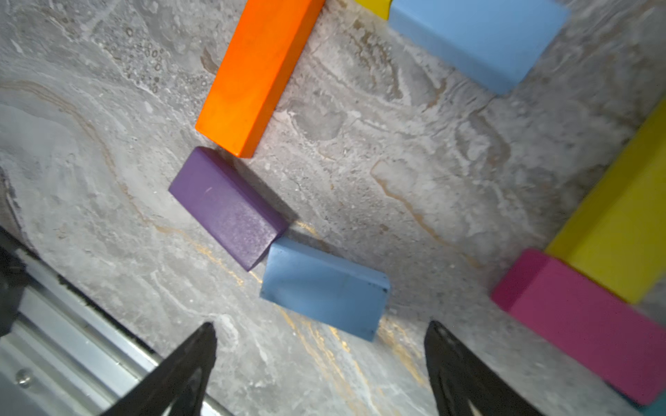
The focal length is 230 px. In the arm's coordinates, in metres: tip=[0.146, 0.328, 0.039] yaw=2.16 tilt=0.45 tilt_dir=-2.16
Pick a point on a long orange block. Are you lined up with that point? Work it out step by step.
Long orange block: pixel (257, 75)
Spot straight below the gripper: (331, 313)
Offset right in the picture ≈ -0.036 m
Offset up in the picture ≈ 0.107 m
Picture right, in the arm's axes = (cos(yaw), sin(yaw)) = (cos(2.16), sin(2.16)) = (-0.556, 0.831)
Picture up, in the arm's axes = (-sin(yaw), cos(yaw)) = (-0.831, -0.556)
Move = offset right × picture right + offset up × picture up = -0.036 × (-0.556, 0.831) + 0.107 × (-0.831, -0.556) = (-0.069, -0.089) m
New position = tip + move = (0.146, 0.328) + (-0.069, -0.089) = (0.077, 0.239) m
Distance to move = √((-0.069)² + (-0.089)²) = 0.113 m
Lined up (within 0.02 m)? 0.113 ≥ 0.02, so no
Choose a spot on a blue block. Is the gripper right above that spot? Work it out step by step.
Blue block: pixel (325, 288)
Spot straight below the gripper: (331, 313)
Offset right in the picture ≈ -0.002 m
Offset up in the picture ≈ 0.011 m
Picture right, in the arm's axes = (cos(yaw), sin(yaw)) = (cos(2.16), sin(2.16)) = (-0.556, 0.831)
Picture up, in the arm's axes = (-sin(yaw), cos(yaw)) = (-0.831, -0.556)
Move = offset right × picture right + offset up × picture up = -0.002 × (-0.556, 0.831) + 0.011 × (-0.831, -0.556) = (-0.008, -0.008) m
New position = tip + move = (0.146, 0.328) + (-0.008, -0.008) = (0.138, 0.320) m
Distance to move = √((-0.008)² + (-0.008)²) = 0.011 m
Lined up (within 0.02 m)? 0.011 < 0.02, so yes
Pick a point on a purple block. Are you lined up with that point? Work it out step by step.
Purple block: pixel (227, 207)
Spot straight below the gripper: (331, 313)
Offset right in the picture ≈ -0.053 m
Offset up in the picture ≈ 0.047 m
Picture right, in the arm's axes = (cos(yaw), sin(yaw)) = (cos(2.16), sin(2.16)) = (-0.556, 0.831)
Picture up, in the arm's axes = (-sin(yaw), cos(yaw)) = (-0.831, -0.556)
Move = offset right × picture right + offset up × picture up = -0.053 × (-0.556, 0.831) + 0.047 × (-0.831, -0.556) = (-0.010, -0.070) m
New position = tip + move = (0.146, 0.328) + (-0.010, -0.070) = (0.136, 0.258) m
Distance to move = √((-0.010)² + (-0.070)²) = 0.071 m
Lined up (within 0.02 m)? 0.071 ≥ 0.02, so no
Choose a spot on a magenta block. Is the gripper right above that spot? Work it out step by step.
Magenta block: pixel (584, 325)
Spot straight below the gripper: (331, 313)
Offset right in the picture ≈ 0.104 m
Offset up in the picture ≈ 0.006 m (measured in the arm's xy plane; from this camera angle, the point appears below the landing spot)
Picture right, in the arm's axes = (cos(yaw), sin(yaw)) = (cos(2.16), sin(2.16)) = (-0.556, 0.831)
Picture up, in the arm's axes = (-sin(yaw), cos(yaw)) = (-0.831, -0.556)
Move = offset right × picture right + offset up × picture up = 0.104 × (-0.556, 0.831) + 0.006 × (-0.831, -0.556) = (-0.063, 0.083) m
New position = tip + move = (0.146, 0.328) + (-0.063, 0.083) = (0.083, 0.411) m
Distance to move = √((-0.063)² + 0.083²) = 0.104 m
Lined up (within 0.02 m)? 0.104 ≥ 0.02, so no
